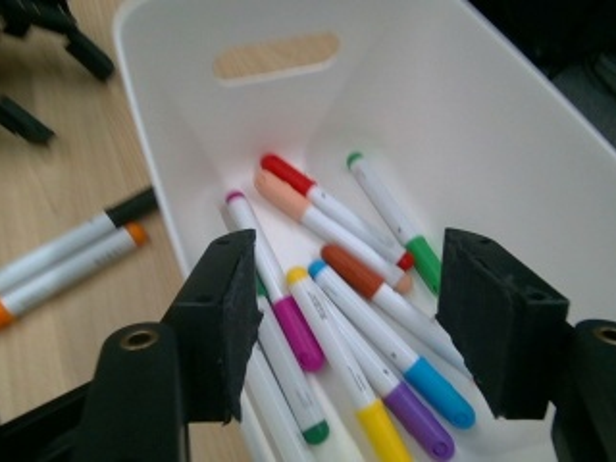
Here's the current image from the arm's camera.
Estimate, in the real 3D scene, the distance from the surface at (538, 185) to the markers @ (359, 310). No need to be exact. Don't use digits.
one hundred twenty-five millimetres

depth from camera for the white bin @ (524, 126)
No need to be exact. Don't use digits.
two hundred fifteen millimetres

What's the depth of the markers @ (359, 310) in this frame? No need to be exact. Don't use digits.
two hundred sixty-four millimetres

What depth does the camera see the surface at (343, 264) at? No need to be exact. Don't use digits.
two hundred seventy-eight millimetres

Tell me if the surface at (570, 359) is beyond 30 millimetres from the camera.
yes

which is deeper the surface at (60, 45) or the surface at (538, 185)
the surface at (60, 45)

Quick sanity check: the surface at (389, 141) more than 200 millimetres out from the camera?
yes

